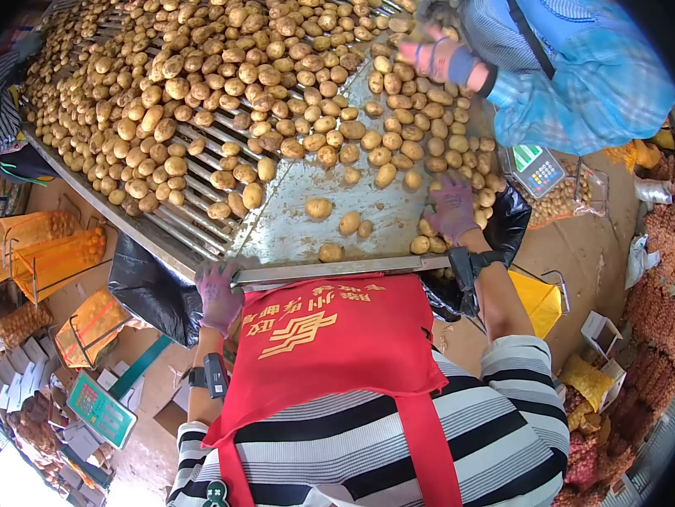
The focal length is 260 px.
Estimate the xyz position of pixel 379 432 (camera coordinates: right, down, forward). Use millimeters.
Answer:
(34, 135, 162)

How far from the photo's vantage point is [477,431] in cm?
14.5

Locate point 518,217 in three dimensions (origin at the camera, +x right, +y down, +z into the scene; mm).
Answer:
(598, -126, 699)

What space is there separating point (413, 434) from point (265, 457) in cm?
11.7

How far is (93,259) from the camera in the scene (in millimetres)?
1126

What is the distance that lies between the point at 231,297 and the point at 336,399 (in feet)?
1.102

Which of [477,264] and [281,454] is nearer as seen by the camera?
[281,454]

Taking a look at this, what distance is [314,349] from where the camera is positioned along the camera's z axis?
0.806 ft

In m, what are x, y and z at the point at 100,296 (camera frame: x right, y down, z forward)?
(-1.156, 0.190, 0.864)

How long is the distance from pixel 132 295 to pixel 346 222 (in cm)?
71.7

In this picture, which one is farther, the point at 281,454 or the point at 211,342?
the point at 211,342

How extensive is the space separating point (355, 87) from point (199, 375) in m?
0.633

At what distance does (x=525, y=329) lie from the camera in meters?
0.295

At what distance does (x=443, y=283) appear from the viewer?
27.90 inches

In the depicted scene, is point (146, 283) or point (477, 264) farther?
point (146, 283)

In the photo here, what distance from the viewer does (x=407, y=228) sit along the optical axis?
56.6cm

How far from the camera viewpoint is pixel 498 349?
254 mm

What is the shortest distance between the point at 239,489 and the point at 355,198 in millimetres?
527

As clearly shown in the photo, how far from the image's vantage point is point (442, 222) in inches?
18.72

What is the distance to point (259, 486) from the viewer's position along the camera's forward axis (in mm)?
129

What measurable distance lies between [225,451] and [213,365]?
0.198 meters

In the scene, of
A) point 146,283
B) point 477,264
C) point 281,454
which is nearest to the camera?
point 281,454

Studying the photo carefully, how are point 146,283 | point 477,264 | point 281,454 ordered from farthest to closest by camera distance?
1. point 146,283
2. point 477,264
3. point 281,454
